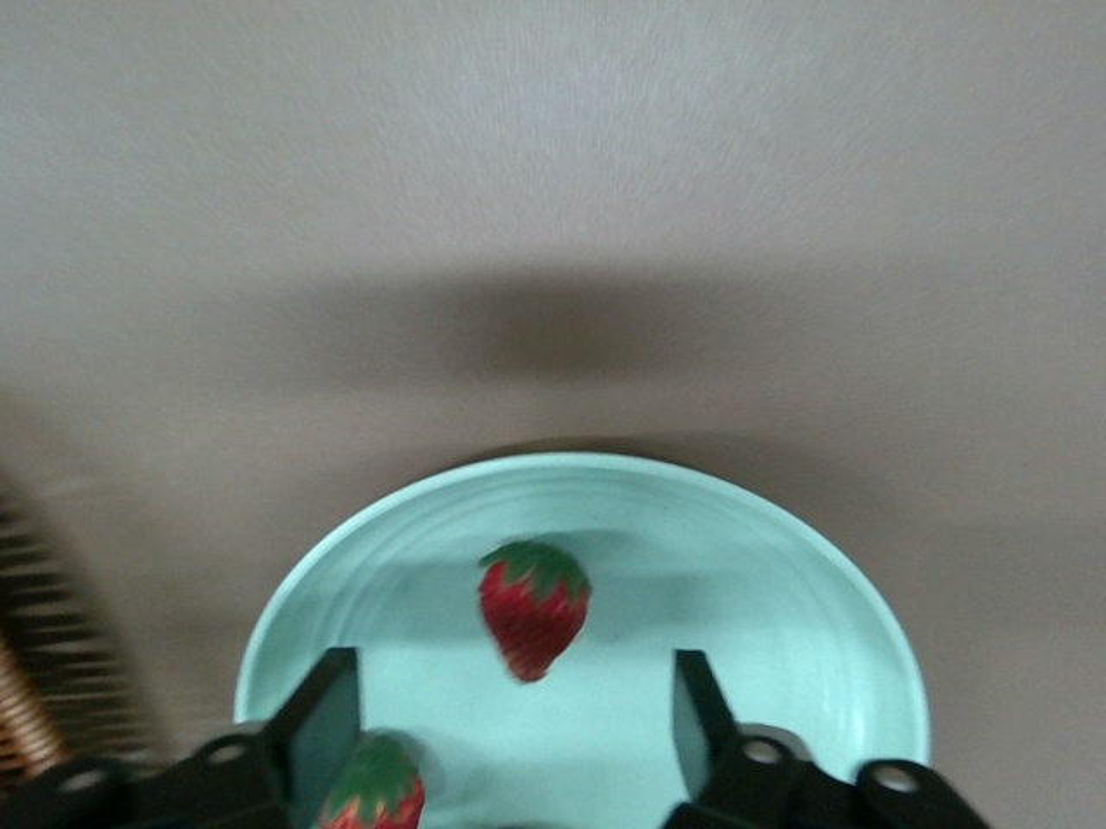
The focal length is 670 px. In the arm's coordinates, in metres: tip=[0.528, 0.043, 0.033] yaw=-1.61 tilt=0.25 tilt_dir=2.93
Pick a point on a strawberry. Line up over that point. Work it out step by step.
Strawberry: pixel (536, 591)
Spot straight below the gripper: (522, 631)
Offset right in the picture: about 0.004 m
Offset up in the picture: about 0.010 m
Picture right, in the arm's axes = (cos(yaw), sin(yaw)) = (cos(-1.61), sin(-1.61)) = (-0.039, -0.999)
Picture up, in the arm's axes = (-sin(yaw), cos(yaw)) = (0.999, -0.039)
Move = offset right * picture right + offset up * picture up = 0.004 * (-0.039, -0.999) + 0.010 * (0.999, -0.039) = (0.010, -0.004) m
New position = tip + move = (0.528, 0.043) + (0.010, -0.004) = (0.538, 0.039) m
Distance to move = sqrt(0.010^2 + (-0.004)^2) = 0.011 m
Lined up to begin with (within 0.02 m)? 0.011 < 0.02, so yes
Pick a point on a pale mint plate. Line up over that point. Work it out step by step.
Pale mint plate: pixel (700, 565)
Spot straight below the gripper: (522, 631)
Offset right in the picture: about 0.051 m
Offset up in the picture: about 0.009 m
Picture right, in the arm's axes = (cos(yaw), sin(yaw)) = (cos(-1.61), sin(-1.61)) = (-0.039, -0.999)
Picture up, in the arm's axes = (-sin(yaw), cos(yaw)) = (0.999, -0.039)
Move = offset right * picture right + offset up * picture up = 0.051 * (-0.039, -0.999) + 0.009 * (0.999, -0.039) = (0.007, -0.051) m
New position = tip + move = (0.528, 0.043) + (0.007, -0.051) = (0.535, -0.008) m
Distance to move = sqrt(0.007^2 + (-0.051)^2) = 0.051 m
Lined up to begin with (within 0.02 m)? 0.051 >= 0.02, so no
